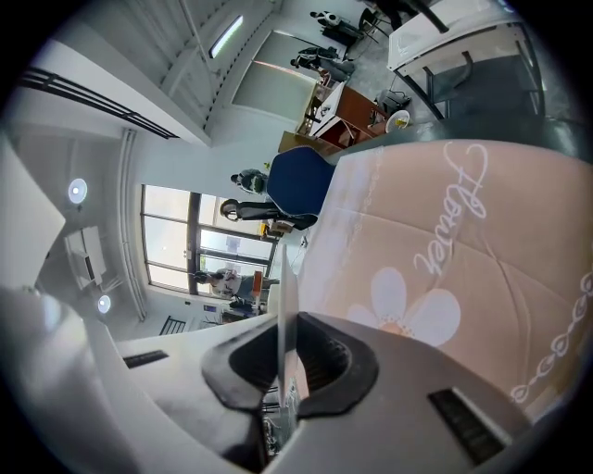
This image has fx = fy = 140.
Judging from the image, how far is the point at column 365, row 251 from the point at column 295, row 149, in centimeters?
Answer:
Best guess: 81 centimeters.
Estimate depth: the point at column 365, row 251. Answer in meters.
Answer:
Maybe 0.23 meters.
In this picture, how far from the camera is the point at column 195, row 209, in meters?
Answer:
About 3.28 meters.
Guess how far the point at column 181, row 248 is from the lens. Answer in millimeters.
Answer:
3480 millimeters.
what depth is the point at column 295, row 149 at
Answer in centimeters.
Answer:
Maybe 77 centimeters.
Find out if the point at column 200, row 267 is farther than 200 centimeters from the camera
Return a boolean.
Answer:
True
